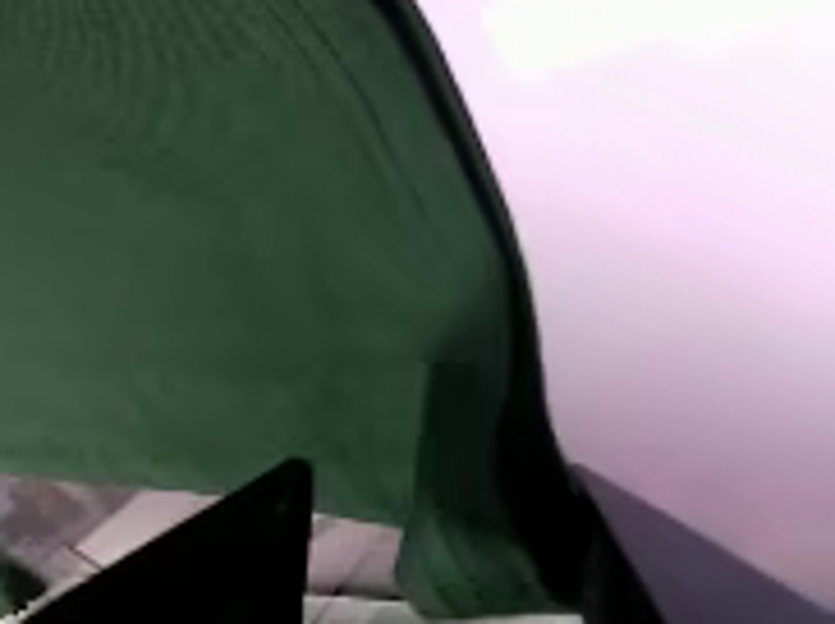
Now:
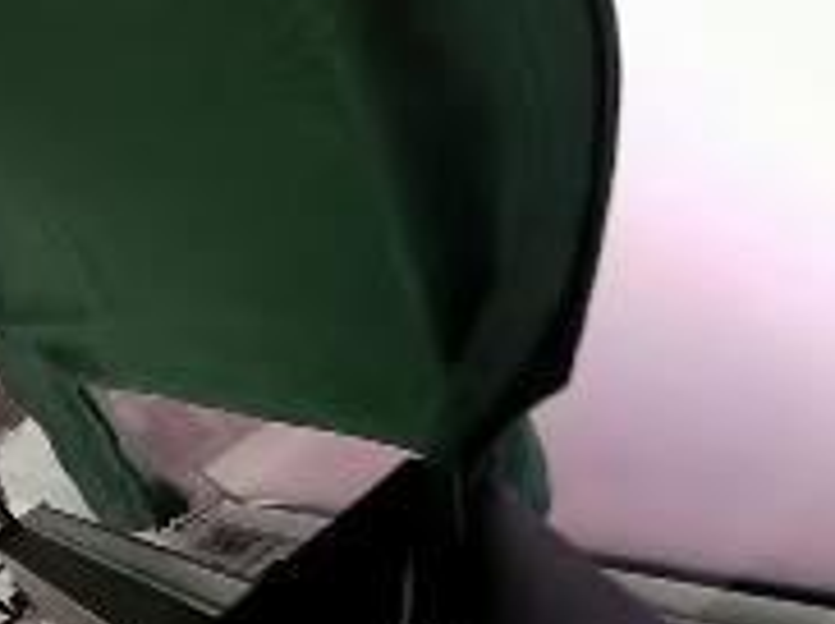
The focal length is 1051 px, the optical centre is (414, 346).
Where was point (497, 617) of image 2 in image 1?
on the gripper
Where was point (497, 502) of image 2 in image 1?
on the gripper
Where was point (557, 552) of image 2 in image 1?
on the gripper
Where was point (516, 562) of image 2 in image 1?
on the gripper
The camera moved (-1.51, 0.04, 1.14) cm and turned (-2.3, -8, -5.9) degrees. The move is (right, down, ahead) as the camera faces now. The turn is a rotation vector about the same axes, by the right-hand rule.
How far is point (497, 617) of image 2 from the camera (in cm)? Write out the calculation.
In image 1: it moves with the camera, so can't triangulate
Depth by eye ≈ 11.3 cm
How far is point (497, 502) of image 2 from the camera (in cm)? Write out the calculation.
In image 1: it moves with the camera, so can't triangulate
Depth by eye ≈ 14.4 cm
